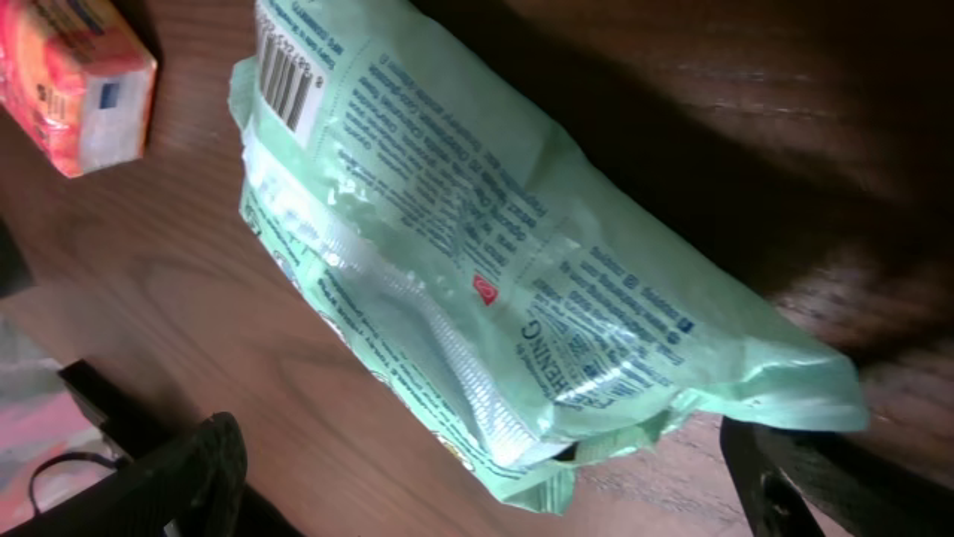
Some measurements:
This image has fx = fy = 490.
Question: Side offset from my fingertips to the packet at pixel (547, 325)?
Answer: right by 0.012 m

